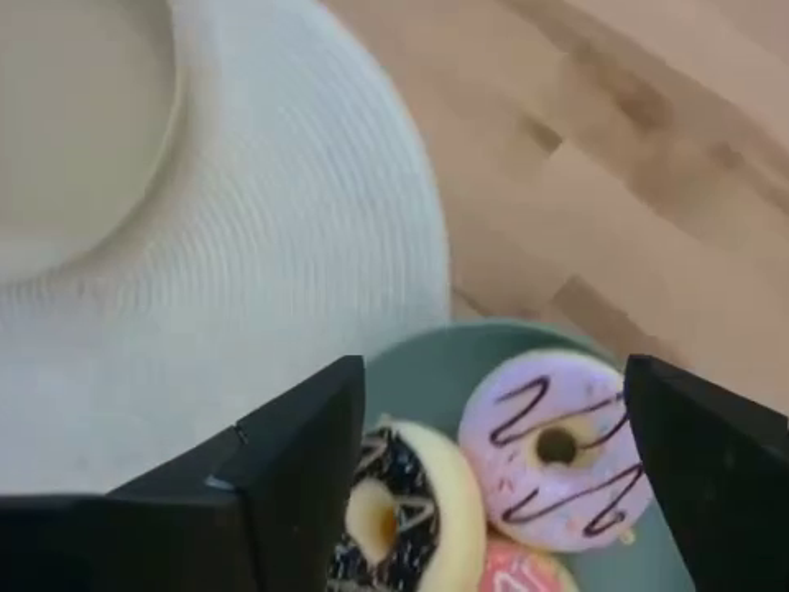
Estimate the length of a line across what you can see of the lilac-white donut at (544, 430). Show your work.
Actual size ~ 8.1 cm
Edges: (526, 354), (576, 552)
Size in the image = sqrt((576 - 526)**2 + (552 - 354)**2) = 204 px
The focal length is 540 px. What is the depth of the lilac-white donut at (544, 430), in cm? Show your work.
Depth = focal length * actual size / size in the image = 540 * 8.1 / 204 = 21.4 cm
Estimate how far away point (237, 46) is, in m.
0.27
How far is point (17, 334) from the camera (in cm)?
27.7
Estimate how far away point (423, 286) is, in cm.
25.3
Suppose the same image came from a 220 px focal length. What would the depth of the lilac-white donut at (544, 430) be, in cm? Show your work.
Depth = focal length * actual size / size in the image = 220 * 8.1 / 204 = 8.7 cm
